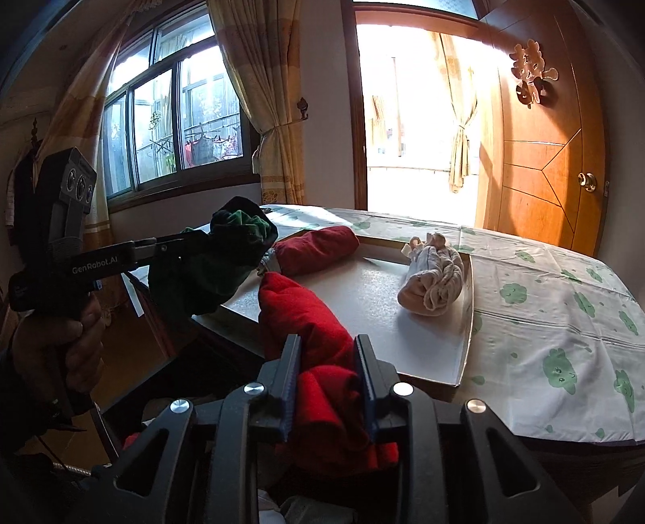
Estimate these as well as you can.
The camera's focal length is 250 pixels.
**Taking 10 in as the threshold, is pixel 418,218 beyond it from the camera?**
Yes.

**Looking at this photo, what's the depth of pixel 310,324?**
Pixel 310,324 sits about 13 cm away.

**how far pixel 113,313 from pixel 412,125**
About 356 cm, straight-line.

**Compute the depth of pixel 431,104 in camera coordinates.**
Close to 212 cm.

